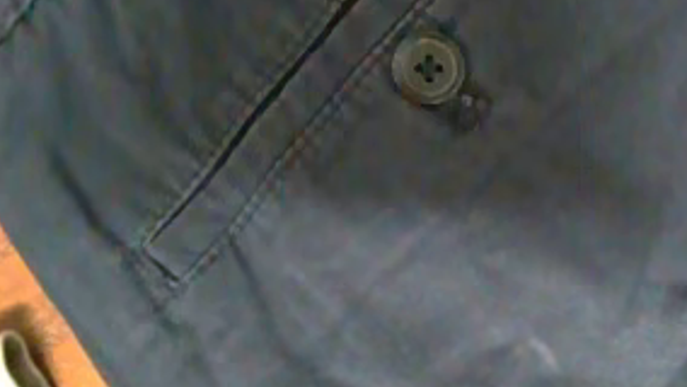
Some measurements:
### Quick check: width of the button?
1.5 centimetres

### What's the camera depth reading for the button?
16.5 centimetres

